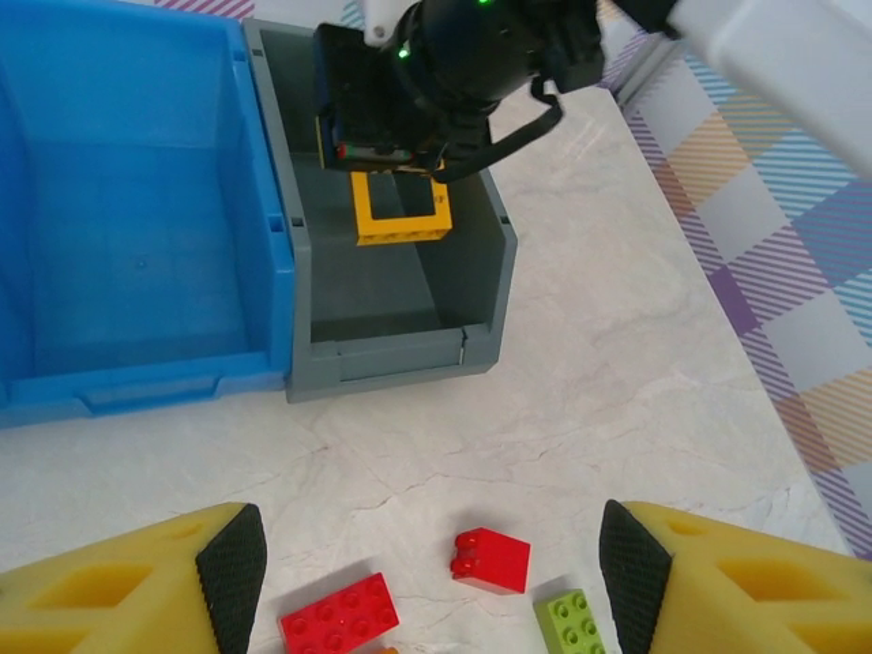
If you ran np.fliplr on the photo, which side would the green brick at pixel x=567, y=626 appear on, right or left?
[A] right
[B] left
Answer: B
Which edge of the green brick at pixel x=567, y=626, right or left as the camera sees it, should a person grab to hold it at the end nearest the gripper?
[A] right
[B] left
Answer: B
